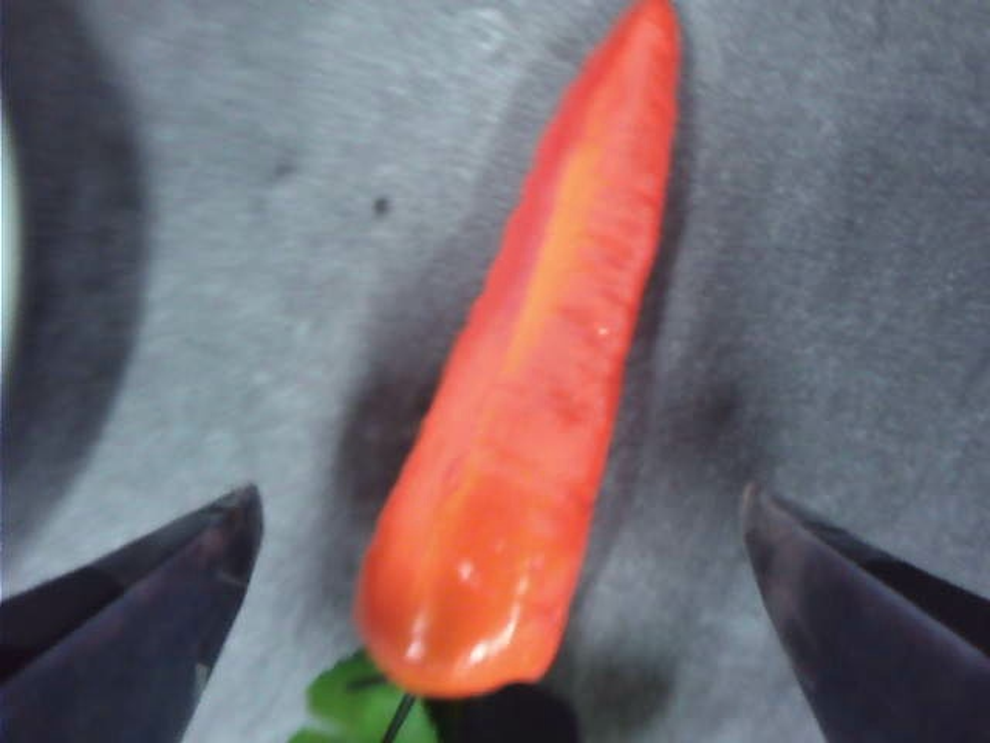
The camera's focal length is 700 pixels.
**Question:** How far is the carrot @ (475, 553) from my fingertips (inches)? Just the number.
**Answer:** 0.8

